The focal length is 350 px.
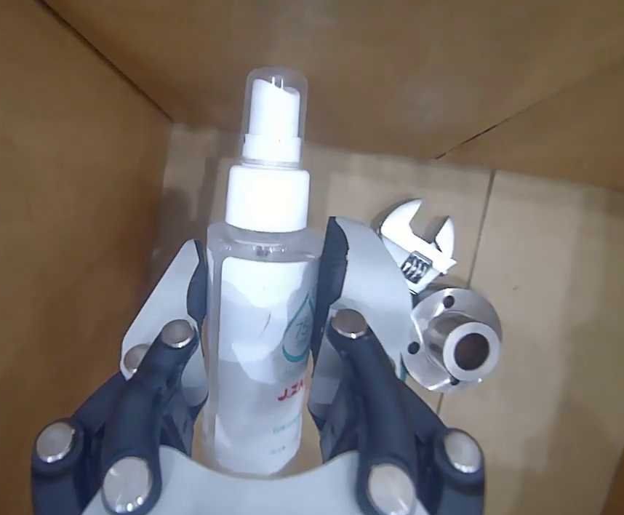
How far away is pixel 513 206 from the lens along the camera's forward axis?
0.200 meters

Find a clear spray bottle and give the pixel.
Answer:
(265, 286)

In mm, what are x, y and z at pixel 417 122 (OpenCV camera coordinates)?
(42, -55, 143)

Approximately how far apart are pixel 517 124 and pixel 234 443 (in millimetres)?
152

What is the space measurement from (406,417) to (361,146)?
14.6cm

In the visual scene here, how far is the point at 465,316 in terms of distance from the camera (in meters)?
0.185

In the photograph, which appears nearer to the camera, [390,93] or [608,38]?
[608,38]

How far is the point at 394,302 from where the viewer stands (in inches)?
3.90

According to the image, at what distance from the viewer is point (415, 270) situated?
195 millimetres

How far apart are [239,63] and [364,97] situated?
0.046m

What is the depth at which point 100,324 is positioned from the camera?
14.9 centimetres

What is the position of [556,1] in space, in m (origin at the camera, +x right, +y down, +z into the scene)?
(0.048, -0.050, 0.067)

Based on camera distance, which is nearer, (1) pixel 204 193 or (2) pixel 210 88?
(2) pixel 210 88

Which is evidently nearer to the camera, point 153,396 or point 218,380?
point 153,396

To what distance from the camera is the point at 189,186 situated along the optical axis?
19.4 centimetres

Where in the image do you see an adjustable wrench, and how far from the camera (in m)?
[418, 244], 0.193 m

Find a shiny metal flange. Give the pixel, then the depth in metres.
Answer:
(457, 346), 0.182 metres

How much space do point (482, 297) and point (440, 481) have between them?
0.478ft

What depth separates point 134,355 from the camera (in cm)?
7.9

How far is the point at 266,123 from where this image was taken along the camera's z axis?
0.328 ft
